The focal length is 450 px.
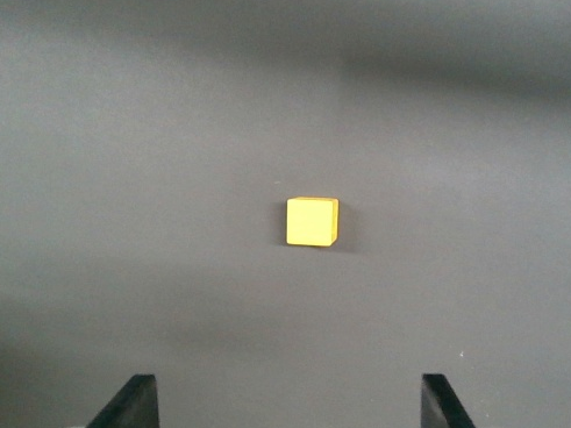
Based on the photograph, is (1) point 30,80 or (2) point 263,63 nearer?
(2) point 263,63

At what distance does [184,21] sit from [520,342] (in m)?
0.553

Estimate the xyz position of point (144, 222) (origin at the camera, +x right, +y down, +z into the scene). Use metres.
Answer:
(-0.173, 0.011, 0.566)

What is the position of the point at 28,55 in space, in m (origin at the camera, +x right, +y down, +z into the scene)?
(-0.311, -0.192, 0.566)

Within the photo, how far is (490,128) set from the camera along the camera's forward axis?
506 millimetres

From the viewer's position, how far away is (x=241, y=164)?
545mm

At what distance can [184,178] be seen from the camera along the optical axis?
55.5 cm

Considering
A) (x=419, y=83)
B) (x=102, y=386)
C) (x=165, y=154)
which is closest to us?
(x=419, y=83)

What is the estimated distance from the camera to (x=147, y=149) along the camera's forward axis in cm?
55.8

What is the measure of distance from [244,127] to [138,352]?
31.8 centimetres

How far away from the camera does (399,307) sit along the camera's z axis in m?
0.536

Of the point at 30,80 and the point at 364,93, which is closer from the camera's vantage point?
the point at 364,93

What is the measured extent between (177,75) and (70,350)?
1.243 ft

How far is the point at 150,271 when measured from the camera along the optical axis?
571mm

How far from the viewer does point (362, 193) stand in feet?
1.739

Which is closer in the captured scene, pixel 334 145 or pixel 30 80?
pixel 334 145

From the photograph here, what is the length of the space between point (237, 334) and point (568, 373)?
0.408 m

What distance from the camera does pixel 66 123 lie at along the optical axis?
22.35 inches

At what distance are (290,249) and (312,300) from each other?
6.9cm

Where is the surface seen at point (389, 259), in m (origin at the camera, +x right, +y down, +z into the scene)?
(0.124, 0.055, 0.533)

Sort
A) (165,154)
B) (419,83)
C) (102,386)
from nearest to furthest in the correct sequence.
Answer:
(419,83)
(165,154)
(102,386)

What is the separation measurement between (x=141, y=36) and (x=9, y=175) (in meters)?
0.241

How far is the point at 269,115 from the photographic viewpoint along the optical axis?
536 millimetres
